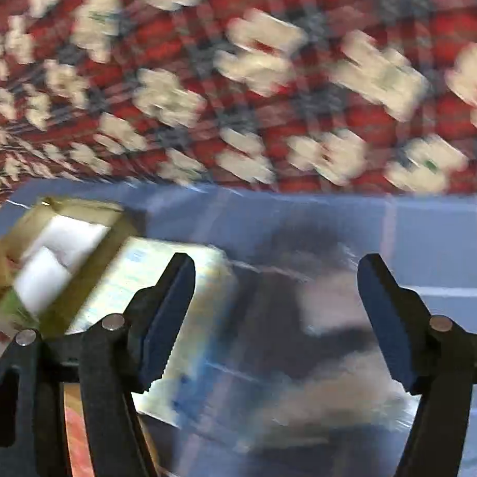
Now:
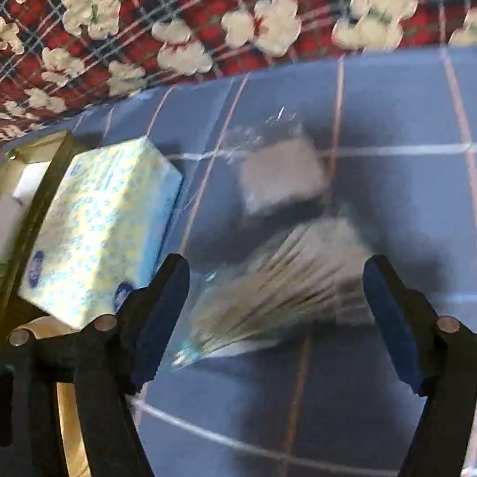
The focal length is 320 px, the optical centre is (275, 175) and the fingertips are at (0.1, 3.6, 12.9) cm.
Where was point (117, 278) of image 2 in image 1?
[180, 372]
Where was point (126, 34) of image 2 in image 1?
[198, 131]
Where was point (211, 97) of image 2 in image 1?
[268, 211]
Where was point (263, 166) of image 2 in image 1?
[323, 294]
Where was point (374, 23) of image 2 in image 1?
[425, 171]
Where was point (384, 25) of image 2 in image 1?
[433, 173]
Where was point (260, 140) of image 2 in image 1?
[318, 267]
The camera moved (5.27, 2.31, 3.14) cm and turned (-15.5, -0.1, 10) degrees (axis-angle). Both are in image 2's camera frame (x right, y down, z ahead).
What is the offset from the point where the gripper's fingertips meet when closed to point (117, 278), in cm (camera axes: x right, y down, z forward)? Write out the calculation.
Same point in image 1: (180, 372)
Lens distortion: too large to triangulate
Estimated depth ≈ 16.7 cm
Right of the camera ≈ -9.4 cm
Down from the camera ≈ 6.1 cm
From the fingertips = (right, down, depth) − fingertips = (-9.4, 6.1, 16.7) − (0.1, 3.6, 12.9) = (-9.5, 2.5, 3.8) cm
Between the fingers? no
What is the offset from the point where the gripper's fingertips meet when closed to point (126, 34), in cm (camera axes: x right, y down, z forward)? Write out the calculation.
Same point in image 1: (198, 131)
Lens distortion: too large to triangulate
Estimated depth ≈ 26.8 cm
Right of the camera ≈ -14.7 cm
Down from the camera ≈ -13.9 cm
From the fingertips = (right, down, depth) − fingertips = (-14.7, -13.9, 26.8) − (0.1, 3.6, 12.9) = (-14.8, -17.5, 13.9) cm
Between the fingers? no
